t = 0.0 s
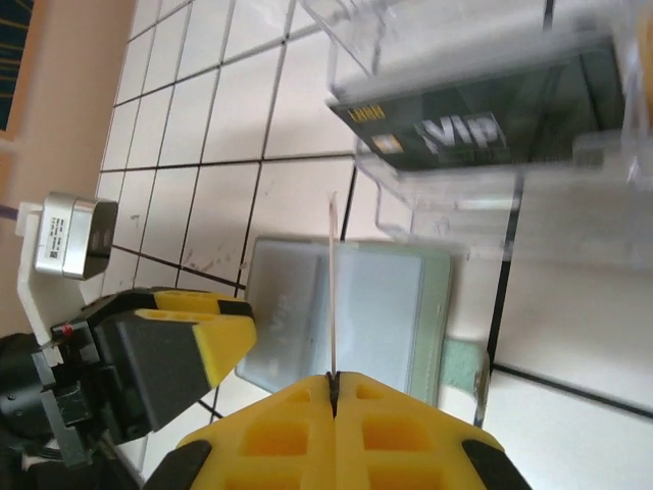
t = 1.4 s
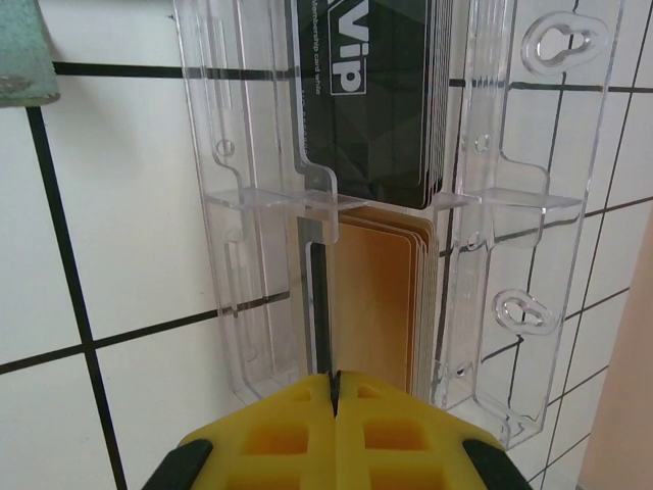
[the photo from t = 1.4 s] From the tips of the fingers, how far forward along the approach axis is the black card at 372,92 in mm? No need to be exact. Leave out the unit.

61

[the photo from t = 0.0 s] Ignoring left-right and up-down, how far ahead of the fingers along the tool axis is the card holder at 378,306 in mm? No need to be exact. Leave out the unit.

109

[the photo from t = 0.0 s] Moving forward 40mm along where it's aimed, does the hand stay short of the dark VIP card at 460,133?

yes

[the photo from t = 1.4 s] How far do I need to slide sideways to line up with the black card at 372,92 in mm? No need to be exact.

right 12

